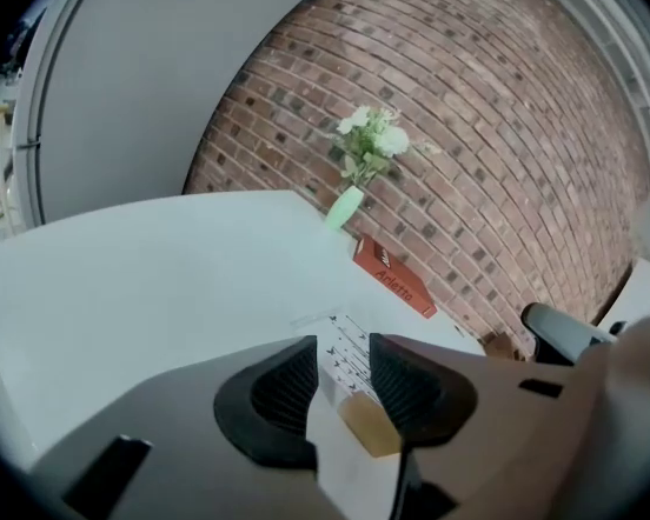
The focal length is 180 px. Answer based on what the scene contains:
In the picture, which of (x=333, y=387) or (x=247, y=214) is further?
(x=247, y=214)

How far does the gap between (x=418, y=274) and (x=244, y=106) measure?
32.00 inches

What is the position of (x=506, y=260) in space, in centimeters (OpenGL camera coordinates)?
(61.7, -0.8, -42.8)

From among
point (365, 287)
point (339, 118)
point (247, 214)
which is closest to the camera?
point (247, 214)

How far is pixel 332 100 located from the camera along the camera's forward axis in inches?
15.82

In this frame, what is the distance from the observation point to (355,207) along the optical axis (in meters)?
0.44

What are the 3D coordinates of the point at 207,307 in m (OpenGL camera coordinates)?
(-0.095, -0.039, -0.130)

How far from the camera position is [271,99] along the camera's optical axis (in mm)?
433

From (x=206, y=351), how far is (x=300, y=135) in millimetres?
559

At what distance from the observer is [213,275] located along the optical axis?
0.505 ft

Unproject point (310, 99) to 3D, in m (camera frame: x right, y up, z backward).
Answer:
(-0.055, 0.473, -0.413)

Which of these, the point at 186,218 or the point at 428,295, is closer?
the point at 186,218

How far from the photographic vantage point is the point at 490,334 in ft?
1.75

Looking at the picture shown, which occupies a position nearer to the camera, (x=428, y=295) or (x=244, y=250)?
(x=244, y=250)

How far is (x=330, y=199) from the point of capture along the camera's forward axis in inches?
20.03

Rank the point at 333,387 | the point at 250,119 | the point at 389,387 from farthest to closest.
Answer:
the point at 250,119, the point at 333,387, the point at 389,387

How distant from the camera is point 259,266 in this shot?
20.3 centimetres

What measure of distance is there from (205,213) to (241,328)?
15.8cm

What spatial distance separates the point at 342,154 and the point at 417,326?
1.583 feet

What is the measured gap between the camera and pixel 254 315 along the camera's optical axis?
0.500ft

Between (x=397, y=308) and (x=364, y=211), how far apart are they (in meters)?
0.29

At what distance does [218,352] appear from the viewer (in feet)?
0.36

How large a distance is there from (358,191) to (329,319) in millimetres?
328
